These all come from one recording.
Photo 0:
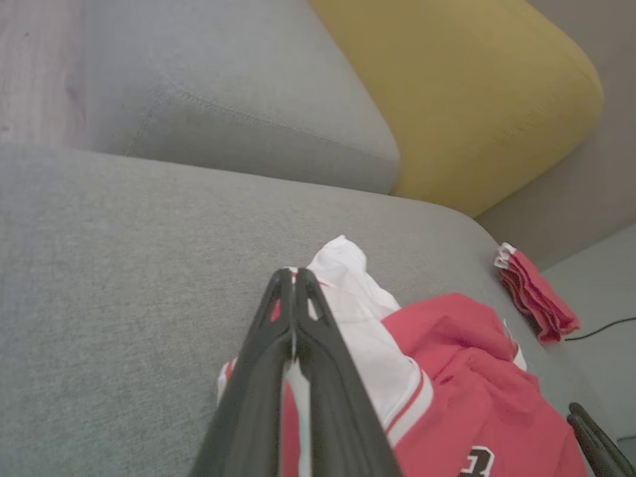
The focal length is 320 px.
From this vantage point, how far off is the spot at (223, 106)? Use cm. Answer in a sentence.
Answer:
The depth of the spot at (223, 106) is 42.6 centimeters.
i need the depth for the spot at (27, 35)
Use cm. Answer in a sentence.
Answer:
The distance between the lens and the spot at (27, 35) is 71.5 centimeters.
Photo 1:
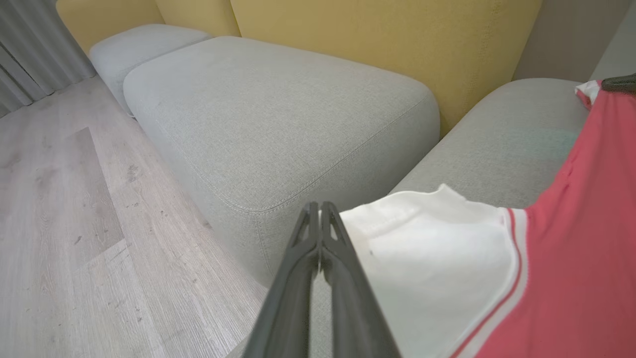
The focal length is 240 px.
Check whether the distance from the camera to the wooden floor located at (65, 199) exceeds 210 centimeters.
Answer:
nope
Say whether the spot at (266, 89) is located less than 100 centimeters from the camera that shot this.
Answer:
yep
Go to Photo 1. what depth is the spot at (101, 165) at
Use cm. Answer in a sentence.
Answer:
The depth at the spot at (101, 165) is 116.2 centimeters.
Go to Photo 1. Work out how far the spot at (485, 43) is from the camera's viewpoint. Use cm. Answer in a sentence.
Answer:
The distance from the camera to the spot at (485, 43) comes out to 49.8 centimeters.
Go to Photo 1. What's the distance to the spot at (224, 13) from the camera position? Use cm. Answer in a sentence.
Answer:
In camera coordinates, the spot at (224, 13) has a depth of 114.2 centimeters.
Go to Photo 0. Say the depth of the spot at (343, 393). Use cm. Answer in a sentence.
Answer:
The camera sees the spot at (343, 393) at a depth of 6.2 centimeters.
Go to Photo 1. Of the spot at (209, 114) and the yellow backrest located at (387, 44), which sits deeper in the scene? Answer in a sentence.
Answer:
Of the two, the spot at (209, 114) and the yellow backrest located at (387, 44), the farther is the yellow backrest located at (387, 44).
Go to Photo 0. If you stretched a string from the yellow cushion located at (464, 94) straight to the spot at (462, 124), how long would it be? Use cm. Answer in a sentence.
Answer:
Measured in 3D, the distance from the yellow cushion located at (464, 94) to the spot at (462, 124) is 6.4 centimeters.
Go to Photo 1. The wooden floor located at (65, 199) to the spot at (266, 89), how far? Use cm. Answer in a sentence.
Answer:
The segment joining the wooden floor located at (65, 199) and the spot at (266, 89) has a length of 110.9 centimeters.
